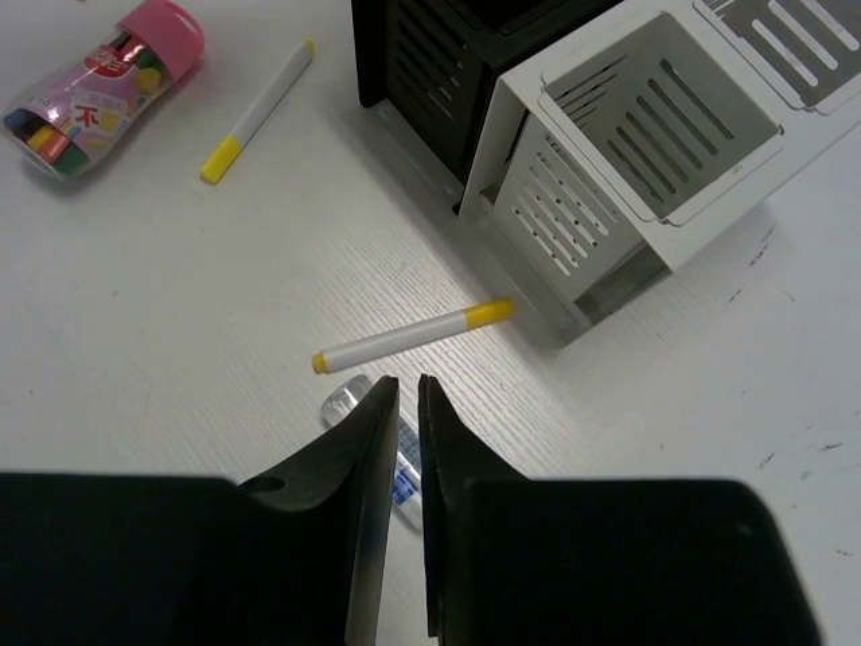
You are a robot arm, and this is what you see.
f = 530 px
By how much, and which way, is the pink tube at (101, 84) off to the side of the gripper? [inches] left 7.5 in
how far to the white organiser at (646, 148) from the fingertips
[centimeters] 22.2 cm
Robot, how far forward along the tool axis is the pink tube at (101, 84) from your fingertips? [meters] 0.224 m
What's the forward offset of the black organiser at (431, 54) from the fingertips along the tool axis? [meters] 0.196 m
